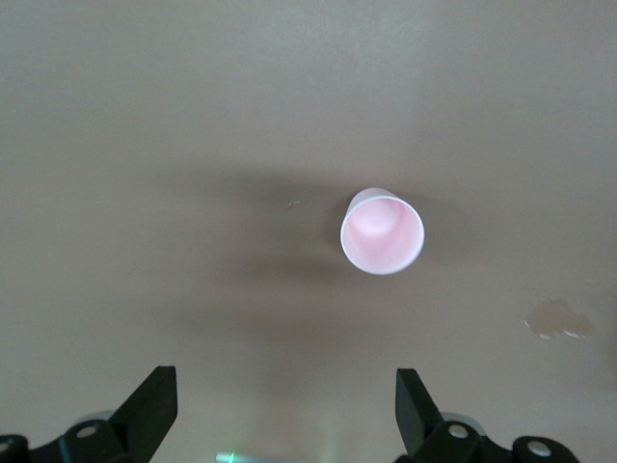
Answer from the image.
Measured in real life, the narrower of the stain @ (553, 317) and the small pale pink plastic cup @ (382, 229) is the stain.
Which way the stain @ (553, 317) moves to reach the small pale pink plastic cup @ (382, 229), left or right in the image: left.
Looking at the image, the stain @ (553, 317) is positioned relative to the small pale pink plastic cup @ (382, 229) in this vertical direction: down.
